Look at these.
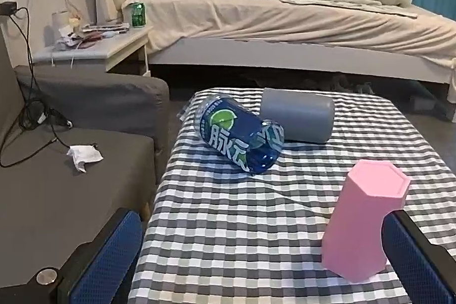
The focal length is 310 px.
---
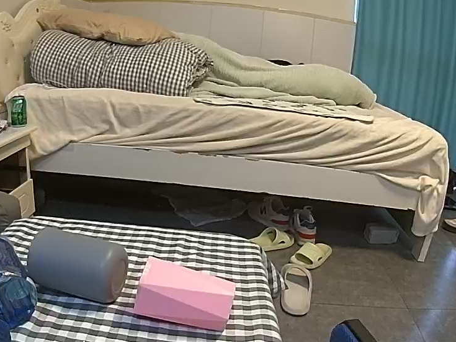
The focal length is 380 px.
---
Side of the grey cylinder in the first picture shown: right.
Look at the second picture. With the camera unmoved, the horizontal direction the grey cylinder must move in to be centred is right.
